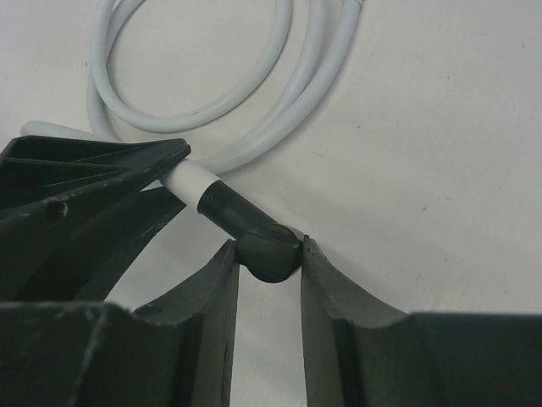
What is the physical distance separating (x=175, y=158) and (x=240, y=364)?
153mm

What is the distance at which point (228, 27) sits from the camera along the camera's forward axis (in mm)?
318

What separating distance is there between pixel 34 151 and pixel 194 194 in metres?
0.077

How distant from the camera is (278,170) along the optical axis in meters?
0.263

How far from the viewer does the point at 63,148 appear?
16.3 cm

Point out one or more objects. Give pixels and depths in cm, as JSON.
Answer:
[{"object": "black connector", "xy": [255, 242], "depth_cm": 13.1}]

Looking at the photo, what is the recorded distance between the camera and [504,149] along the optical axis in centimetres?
21.7

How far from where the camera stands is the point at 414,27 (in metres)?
0.258

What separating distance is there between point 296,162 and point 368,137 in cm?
5.7

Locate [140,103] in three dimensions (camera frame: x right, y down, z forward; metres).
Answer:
(-0.133, -0.106, 0.331)

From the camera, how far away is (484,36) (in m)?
0.239

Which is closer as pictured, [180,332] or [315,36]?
[180,332]

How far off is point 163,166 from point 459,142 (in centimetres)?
19.5

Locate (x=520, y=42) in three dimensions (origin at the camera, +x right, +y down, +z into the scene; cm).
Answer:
(17.5, -11.6, 23.0)

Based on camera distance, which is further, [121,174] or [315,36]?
[315,36]

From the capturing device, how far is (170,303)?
0.256 ft

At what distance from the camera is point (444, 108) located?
0.770 feet

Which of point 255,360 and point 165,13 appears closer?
point 255,360
